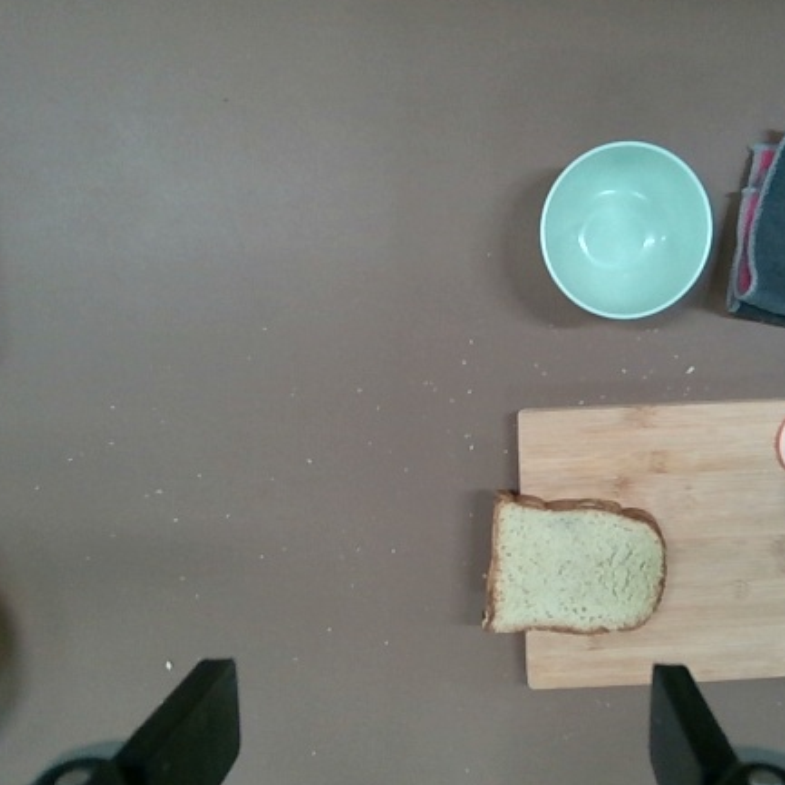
Operator: Is the cutting board located at 700,466 right of the gripper or left of it?
Robot: right
Operator: Figure out the distance from the fingertips to the slice located at 579,566. Measure in centimeters. A rough figure will do. Spell it out.
Robot: forty centimetres
Operator: tcp to the cutting board located at 700,466 along the approach axis, how far
Measure in centimeters. A rough figure will do. Spell it out.
Robot: forty centimetres
